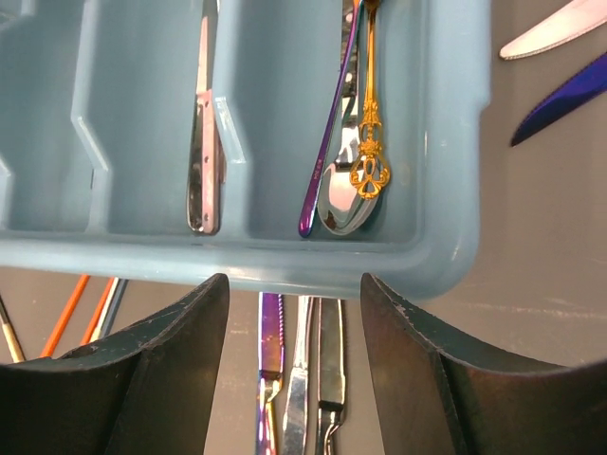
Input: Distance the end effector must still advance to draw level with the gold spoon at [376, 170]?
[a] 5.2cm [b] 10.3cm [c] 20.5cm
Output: [b] 10.3cm
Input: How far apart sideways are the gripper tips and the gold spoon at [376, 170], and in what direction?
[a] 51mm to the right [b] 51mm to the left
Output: [a] 51mm to the right
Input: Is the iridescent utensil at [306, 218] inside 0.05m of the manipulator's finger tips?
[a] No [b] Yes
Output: [a] No
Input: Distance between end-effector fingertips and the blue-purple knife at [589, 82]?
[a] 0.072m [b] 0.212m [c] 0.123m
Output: [b] 0.212m
